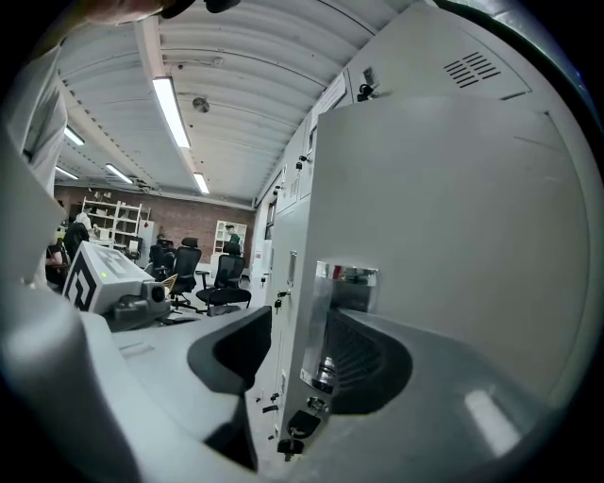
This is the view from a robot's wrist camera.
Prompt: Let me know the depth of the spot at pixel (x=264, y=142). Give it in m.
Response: 2.065 meters

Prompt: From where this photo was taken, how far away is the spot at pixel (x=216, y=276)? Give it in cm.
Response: 210.6 centimeters

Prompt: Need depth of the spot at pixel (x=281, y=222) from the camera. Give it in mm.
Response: 635 millimeters

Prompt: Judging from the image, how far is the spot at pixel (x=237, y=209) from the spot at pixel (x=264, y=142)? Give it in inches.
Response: 111.5 inches

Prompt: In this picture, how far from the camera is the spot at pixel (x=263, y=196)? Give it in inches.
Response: 156.2 inches

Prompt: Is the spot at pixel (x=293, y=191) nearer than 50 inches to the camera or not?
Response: yes

